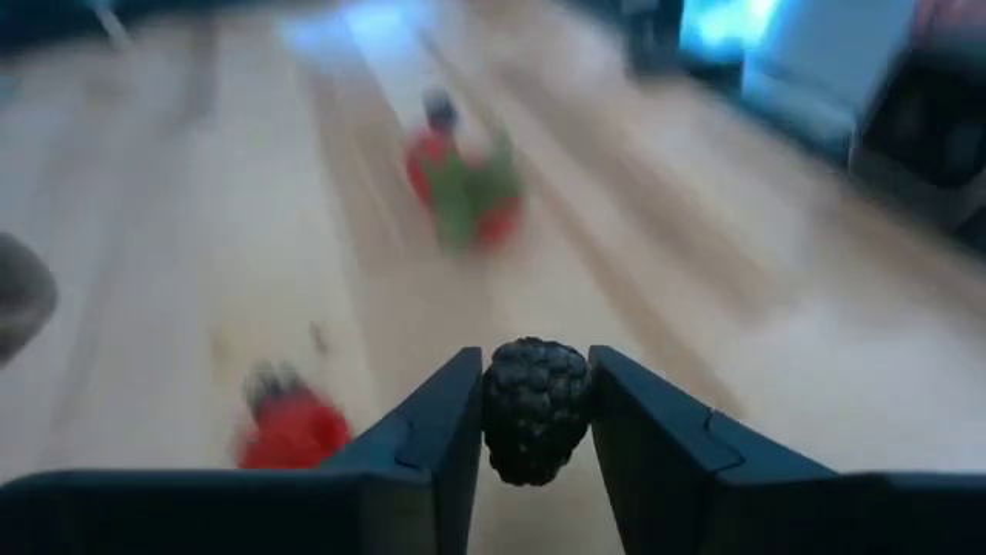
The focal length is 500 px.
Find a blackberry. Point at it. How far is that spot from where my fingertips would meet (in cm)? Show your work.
Where the fingertips would meet: at (542, 369), depth: about 11.0 cm
Blackberry: at (536, 409), depth: about 9.5 cm
Ahead = object depth - fingertip depth = 9.5 - 11.0 = -1.5 cm
Right of the fingertips: about -0.2 cm
Down from the fingertips: about 0.5 cm
Distance = sqrt(ahead^2 + right^2 + down^2) = sqrt((-1.5)^2 + (-0.2)^2 + 0.5^2) = 1.6 cm
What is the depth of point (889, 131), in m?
0.163
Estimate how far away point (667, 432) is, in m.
0.068
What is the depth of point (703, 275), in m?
0.167
